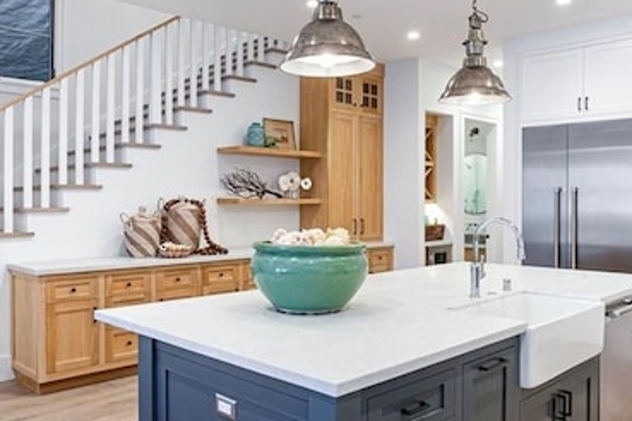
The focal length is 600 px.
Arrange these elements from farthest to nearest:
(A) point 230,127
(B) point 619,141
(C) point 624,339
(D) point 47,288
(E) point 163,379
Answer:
(A) point 230,127, (B) point 619,141, (D) point 47,288, (C) point 624,339, (E) point 163,379

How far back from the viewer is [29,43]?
581 cm

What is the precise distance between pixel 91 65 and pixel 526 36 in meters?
3.90

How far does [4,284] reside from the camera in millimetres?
4406

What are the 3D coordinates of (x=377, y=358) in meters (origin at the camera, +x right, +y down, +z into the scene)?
(0.18, 0.42, 1.72)

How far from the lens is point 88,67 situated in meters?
5.04

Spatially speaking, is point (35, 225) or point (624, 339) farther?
point (35, 225)

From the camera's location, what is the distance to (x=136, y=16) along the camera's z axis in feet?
21.1

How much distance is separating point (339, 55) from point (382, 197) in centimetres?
449

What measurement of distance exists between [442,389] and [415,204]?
187 inches

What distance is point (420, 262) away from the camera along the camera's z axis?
6.48 meters

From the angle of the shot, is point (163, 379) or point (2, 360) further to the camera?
point (2, 360)

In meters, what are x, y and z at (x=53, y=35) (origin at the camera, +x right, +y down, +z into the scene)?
(-2.58, -1.73, 5.93)

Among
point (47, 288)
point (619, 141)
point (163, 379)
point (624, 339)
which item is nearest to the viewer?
point (163, 379)

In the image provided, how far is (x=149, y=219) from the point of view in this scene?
495 centimetres

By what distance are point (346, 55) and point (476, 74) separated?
3.54ft

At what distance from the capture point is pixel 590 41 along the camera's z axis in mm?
5229

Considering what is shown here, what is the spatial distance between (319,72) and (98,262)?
2.51 metres

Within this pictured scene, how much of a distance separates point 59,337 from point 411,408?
3.11 m

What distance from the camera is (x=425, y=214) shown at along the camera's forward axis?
676 centimetres

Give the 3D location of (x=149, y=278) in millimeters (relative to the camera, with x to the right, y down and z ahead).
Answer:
(-1271, 517, 4613)

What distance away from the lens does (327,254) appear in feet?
7.32

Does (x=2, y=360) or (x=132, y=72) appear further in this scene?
(x=132, y=72)
